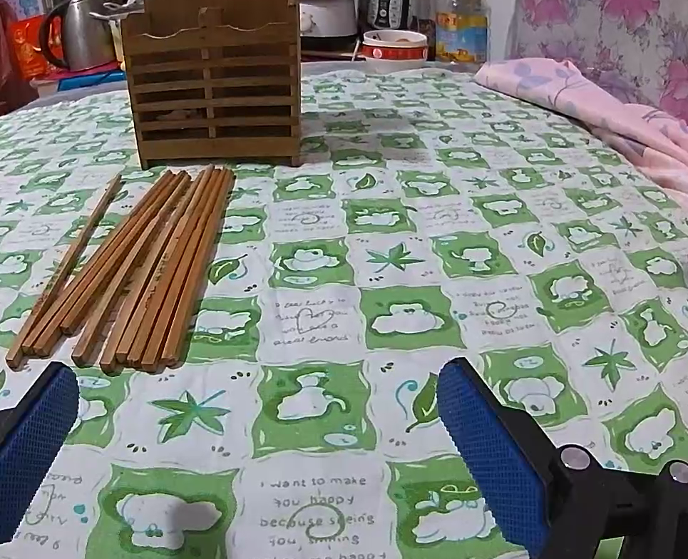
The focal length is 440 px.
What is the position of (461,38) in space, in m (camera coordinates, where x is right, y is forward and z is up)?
(0.234, 0.697, 0.427)

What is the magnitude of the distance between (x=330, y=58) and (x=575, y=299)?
2.903ft

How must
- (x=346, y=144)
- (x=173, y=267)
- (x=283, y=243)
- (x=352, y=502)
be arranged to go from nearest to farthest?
(x=352, y=502)
(x=173, y=267)
(x=283, y=243)
(x=346, y=144)

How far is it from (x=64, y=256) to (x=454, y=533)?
0.245 meters

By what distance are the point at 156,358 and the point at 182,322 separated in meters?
0.023

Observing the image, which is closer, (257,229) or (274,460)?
(274,460)

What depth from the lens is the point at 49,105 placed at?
619 mm

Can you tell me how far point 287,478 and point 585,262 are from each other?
212 millimetres

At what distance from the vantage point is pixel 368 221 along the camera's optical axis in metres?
0.273

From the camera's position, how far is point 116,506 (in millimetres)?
114

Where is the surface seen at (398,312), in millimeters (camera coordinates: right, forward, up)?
(26, 205, -16)

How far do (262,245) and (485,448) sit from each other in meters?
0.186

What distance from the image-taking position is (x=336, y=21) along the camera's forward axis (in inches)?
34.28

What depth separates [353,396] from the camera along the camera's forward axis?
0.165m

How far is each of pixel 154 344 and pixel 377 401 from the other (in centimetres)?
9.6

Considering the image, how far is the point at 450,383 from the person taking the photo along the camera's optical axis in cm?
11.3

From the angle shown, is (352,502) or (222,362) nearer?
(352,502)

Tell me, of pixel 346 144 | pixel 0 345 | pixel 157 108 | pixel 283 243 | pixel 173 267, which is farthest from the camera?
pixel 346 144

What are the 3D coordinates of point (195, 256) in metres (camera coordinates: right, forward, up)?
(-0.080, 0.229, 0.012)

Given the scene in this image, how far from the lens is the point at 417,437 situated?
15.1cm

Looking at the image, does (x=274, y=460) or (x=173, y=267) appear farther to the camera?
(x=173, y=267)

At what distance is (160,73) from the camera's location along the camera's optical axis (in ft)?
0.995

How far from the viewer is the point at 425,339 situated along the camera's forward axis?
0.629 feet
